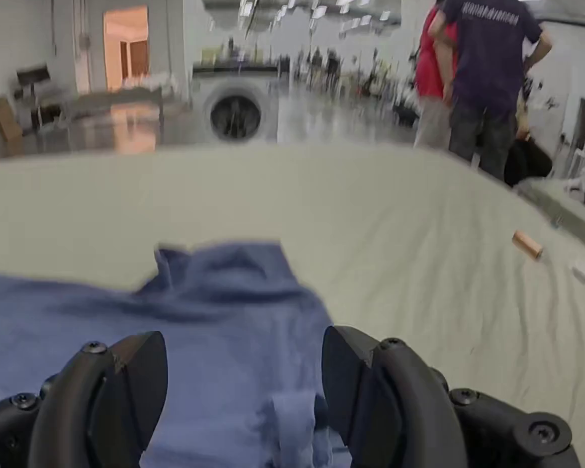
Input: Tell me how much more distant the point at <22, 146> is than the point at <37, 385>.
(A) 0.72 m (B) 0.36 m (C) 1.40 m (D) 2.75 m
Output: D
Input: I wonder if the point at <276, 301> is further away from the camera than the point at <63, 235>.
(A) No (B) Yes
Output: A
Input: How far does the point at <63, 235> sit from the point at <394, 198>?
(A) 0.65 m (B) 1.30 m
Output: A
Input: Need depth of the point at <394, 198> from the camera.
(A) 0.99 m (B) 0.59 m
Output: B
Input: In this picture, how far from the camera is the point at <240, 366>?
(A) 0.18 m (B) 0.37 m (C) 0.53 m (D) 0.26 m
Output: D
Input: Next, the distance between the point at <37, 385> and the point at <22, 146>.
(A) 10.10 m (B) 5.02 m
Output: B
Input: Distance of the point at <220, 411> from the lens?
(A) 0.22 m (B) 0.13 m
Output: A
